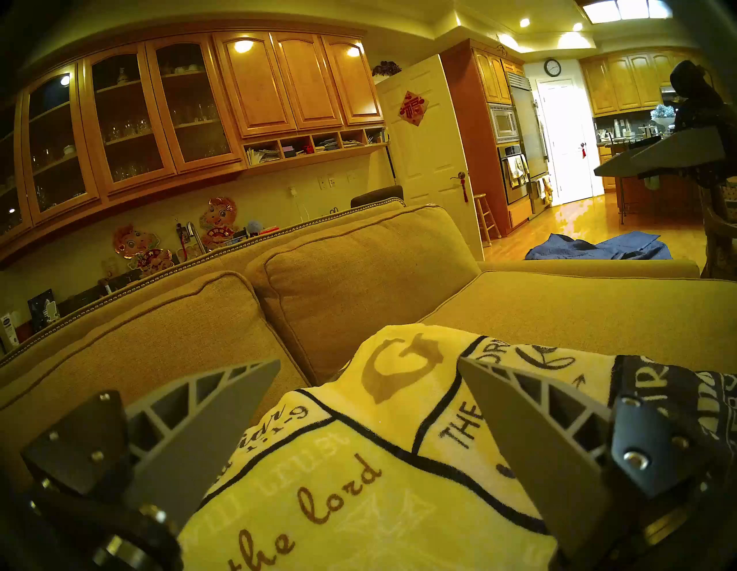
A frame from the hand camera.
farther of the blanket @ <360, 478> and the surface at <471, 63>	The surface at <471, 63>.
farther of the surface at <542, 273> and the surface at <277, 550>	The surface at <542, 273>.
farther of the surface at <281, 274> and the surface at <368, 54>	The surface at <368, 54>.
farther of the surface at <159, 242> and the surface at <381, 18>	The surface at <381, 18>.
real distance the surface at <381, 18> to the blanket @ <360, 478>	324.2 cm.
3D distance between the surface at <281, 274> and the surface at <368, 54>	312.5 cm.
real distance the surface at <159, 242> to the surface at <542, 273>	208.1 cm.
Euclidean the surface at <471, 63>–the surface at <277, 550>	401.1 cm.
